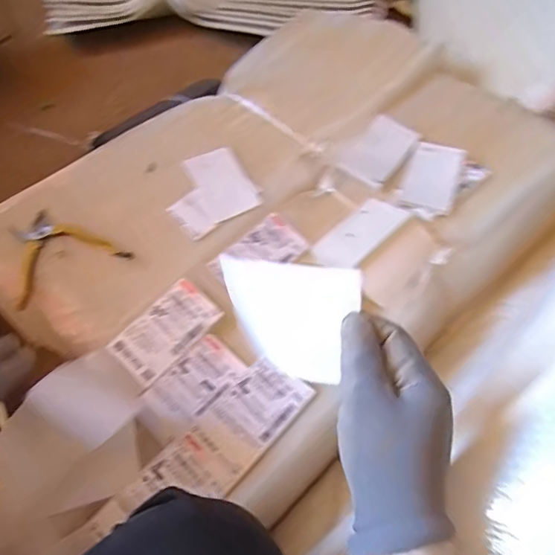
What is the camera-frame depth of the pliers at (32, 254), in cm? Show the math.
Edges: (16, 308), (133, 254)
Actual size across the line of sight ≈ 17.9 cm
Size in the image = √((133 - 16)² + (308 - 254)²) = 129 px
Focal length ≈ 480 px
Distance from the camera = focal length · actual size / size in the image = 480 · 17.9 / 129 = 66.6 cm
